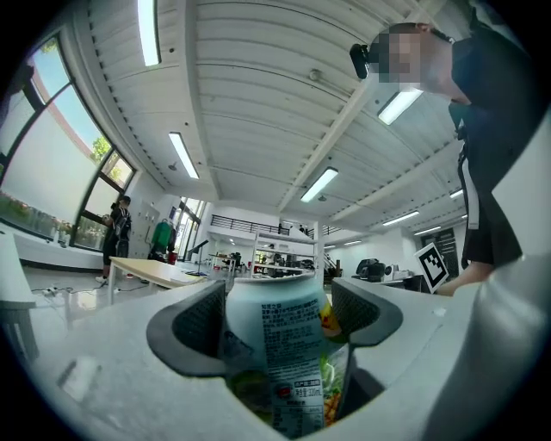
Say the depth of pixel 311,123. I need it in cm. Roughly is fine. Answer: 150 centimeters
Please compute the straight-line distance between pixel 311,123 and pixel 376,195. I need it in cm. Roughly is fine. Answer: 227 centimeters
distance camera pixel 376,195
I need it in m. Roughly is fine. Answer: 2.57 meters
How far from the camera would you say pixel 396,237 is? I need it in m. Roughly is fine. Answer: 3.61 meters
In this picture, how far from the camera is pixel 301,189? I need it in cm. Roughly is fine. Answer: 302 centimeters
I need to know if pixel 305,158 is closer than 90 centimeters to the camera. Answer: no
